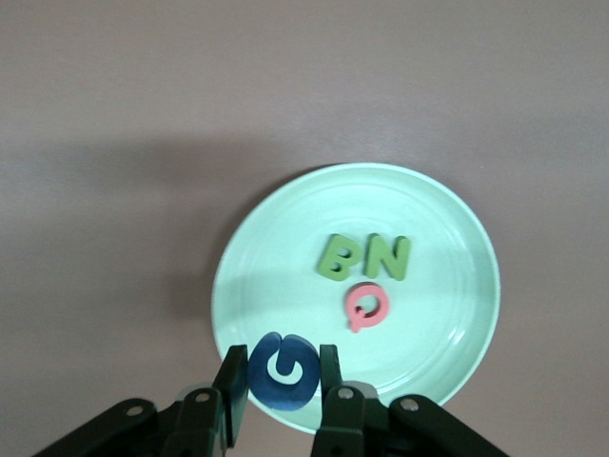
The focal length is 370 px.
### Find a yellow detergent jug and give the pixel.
I can't find the yellow detergent jug in this picture.

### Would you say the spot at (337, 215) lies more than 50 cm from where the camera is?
nope

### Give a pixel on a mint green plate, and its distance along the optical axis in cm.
(447, 238), 25.9 cm

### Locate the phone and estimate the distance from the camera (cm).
I can't answer that: there isn't a phone in the photo.

